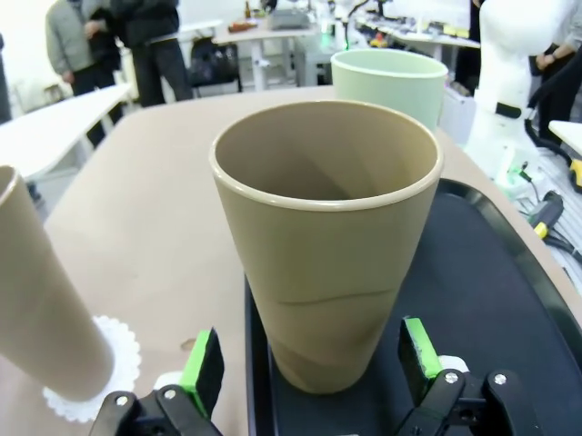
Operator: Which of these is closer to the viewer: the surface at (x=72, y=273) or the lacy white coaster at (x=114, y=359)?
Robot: the lacy white coaster at (x=114, y=359)
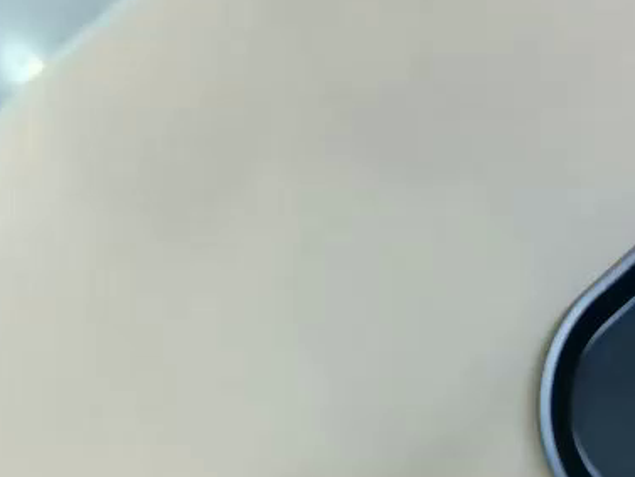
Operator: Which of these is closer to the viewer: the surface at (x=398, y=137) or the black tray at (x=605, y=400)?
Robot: the black tray at (x=605, y=400)
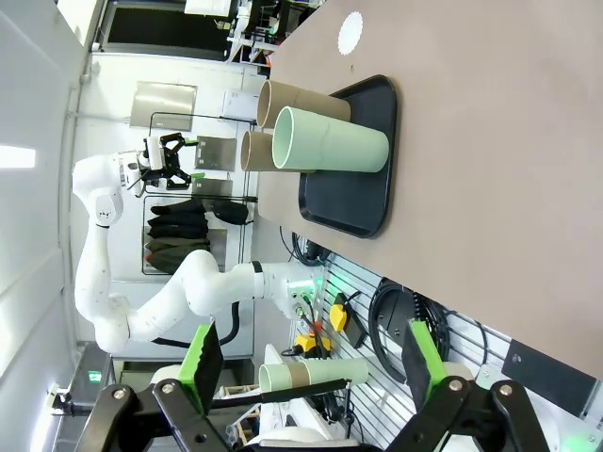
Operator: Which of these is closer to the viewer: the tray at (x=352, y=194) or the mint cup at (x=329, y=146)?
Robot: the mint cup
